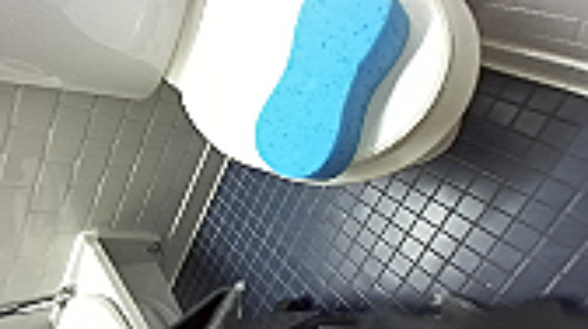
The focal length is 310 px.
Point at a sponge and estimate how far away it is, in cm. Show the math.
Position in the image: (327, 89)
Edges: (288, 68), (370, 100)
Size in the image = sqrt((370 - 288)^2 + (100 - 68)^2) = 88 px
Real size: about 10.0 cm
Depth = focal length * real size / size in the image = 310 * 10.0 / 88 = 35.2 cm
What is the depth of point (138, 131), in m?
0.920
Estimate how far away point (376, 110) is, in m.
0.351
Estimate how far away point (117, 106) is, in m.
0.845
